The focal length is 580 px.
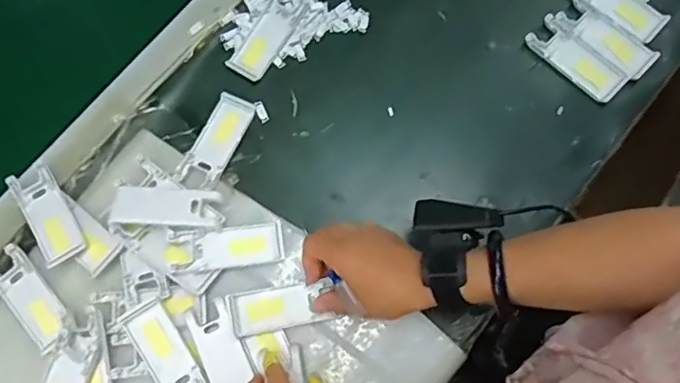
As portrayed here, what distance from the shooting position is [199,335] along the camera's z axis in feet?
1.718

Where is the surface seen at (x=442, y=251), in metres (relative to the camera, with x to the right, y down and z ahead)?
(0.083, 0.049, 0.467)

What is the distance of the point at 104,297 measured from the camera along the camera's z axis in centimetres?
53.6

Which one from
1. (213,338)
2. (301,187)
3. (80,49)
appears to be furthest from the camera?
(80,49)

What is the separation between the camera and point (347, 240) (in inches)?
19.23

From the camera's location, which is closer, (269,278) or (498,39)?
(269,278)

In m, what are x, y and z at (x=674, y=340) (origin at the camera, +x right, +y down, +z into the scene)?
(0.172, 0.077, 0.296)

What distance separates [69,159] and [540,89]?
0.480 meters

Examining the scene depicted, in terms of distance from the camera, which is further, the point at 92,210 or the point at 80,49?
the point at 80,49

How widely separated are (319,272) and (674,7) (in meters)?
0.456

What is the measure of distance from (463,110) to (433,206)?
146 millimetres

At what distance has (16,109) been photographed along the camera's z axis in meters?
0.802

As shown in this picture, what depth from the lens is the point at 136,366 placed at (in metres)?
0.522

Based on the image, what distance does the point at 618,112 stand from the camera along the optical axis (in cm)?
58.3

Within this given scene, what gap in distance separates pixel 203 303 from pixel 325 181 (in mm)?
167

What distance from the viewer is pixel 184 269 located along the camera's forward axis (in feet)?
1.750

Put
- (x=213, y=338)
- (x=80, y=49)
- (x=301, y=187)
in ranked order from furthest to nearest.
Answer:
(x=80, y=49), (x=301, y=187), (x=213, y=338)

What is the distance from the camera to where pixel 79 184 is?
57.3cm

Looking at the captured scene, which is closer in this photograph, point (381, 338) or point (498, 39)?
point (381, 338)

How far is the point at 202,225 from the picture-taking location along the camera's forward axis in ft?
1.783

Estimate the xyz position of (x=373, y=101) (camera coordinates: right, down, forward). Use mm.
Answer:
(35, -94, 600)

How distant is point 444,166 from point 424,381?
8.21 inches

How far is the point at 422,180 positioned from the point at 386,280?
0.484 ft
